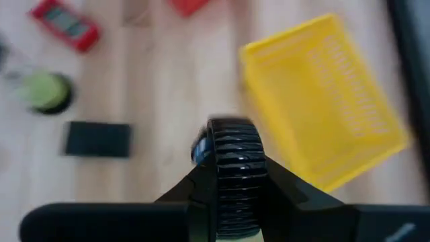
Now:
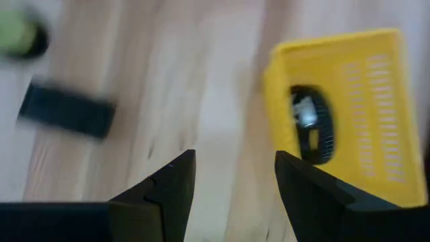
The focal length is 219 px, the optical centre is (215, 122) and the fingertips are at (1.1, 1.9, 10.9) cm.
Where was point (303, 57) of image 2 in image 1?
[268, 53]
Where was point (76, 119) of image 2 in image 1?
[105, 144]
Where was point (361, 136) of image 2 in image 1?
[341, 104]
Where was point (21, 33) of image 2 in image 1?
[57, 92]
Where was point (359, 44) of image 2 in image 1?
[306, 32]
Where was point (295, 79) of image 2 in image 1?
[269, 72]
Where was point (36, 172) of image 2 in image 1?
[81, 193]
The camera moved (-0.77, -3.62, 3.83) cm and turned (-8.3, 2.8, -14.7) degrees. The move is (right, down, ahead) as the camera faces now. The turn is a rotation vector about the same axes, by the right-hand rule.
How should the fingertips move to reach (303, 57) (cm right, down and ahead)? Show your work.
Match in image 1: (268, 53)
Lens distortion: small
Corrected for the turn = (268, 53) rotated by (8.3, -2.8, 14.7) degrees = (280, 33)
Disparity in y = 33 − 57 = -24 px
Pixels from centre = 33 − 122 = -89 px
Depth = (focal length × move down − pixels from centre × move ahead) / disparity = (219 × (-3.62) − (-89) × 3.83) / (-24) = (-792.78 − (-340.87)) / (-24) = -451.91 / (-24) = 18.8 cm
Right of the camera = (x − centre x) × depth / focal length = (303 − 215) × 18.8 / 219 = 7.6 cm
Down from the camera = (y − centre y) × depth / focal length = (57 − 122) × 18.8 / 219 = -5.6 cm
Offset = (right, down, depth) − fingertips = (7.6, -5.6, 18.8) − (1.1, 1.9, 10.9) = (6.5, -7.5, 7.9) cm
Would the fingertips close on that exact spot? no
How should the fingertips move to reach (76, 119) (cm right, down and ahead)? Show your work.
Match in image 1: (105, 144)
Lens distortion: small
Corrected for the turn = (105, 144) rotated by (8.3, -2.8, 14.7) degrees = (93, 82)
Disparity in y = 82 − 119 = -37 px
Pixels from centre = 82 − 122 = -40 px
Depth = (focal length × move down − pixels from centre × move ahead) / disparity = (219 × (-3.62) − (-40) × 3.83) / (-37) = (-792.78 − (-153.2)) / (-37) = -639.58 / (-37) = 17.3 cm
Right of the camera = (x − centre x) × depth / focal length = (76 − 215) × 17.3 / 219 = -11.0 cm
Down from the camera = (y − centre y) × depth / focal length = (119 − 122) × 17.3 / 219 = -0.2 cm
Offset = (right, down, depth) − fingertips = (-11.0, -0.2, 17.3) − (1.1, 1.9, 10.9) = (-12.1, -2.1, 6.4) cm
Would the fingertips close on that exact spot? no
